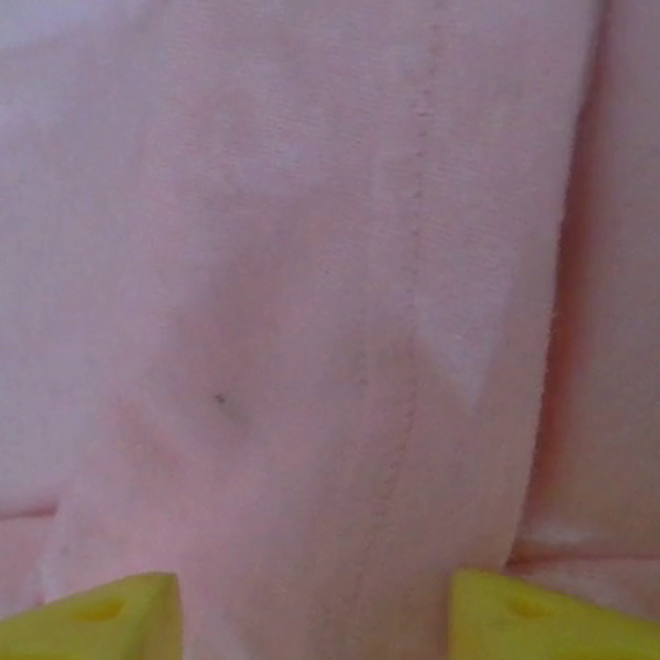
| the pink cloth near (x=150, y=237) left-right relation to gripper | left |
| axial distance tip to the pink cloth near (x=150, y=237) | 41 mm |
